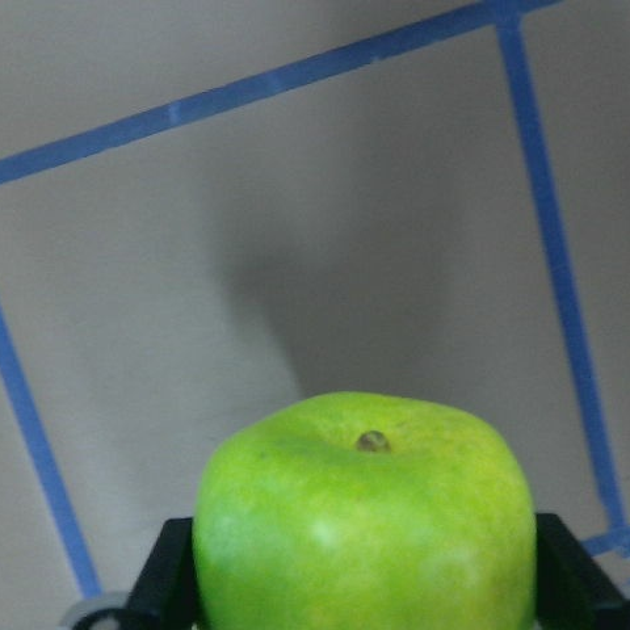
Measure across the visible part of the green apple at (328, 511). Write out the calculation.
Real span ~ 7.7 cm
Edge pixels: (196, 511), (533, 511)
Span in pixels = 533 - 196 = 337 px
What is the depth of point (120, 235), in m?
0.256
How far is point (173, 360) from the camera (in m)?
0.264
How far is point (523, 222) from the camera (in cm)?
25.9
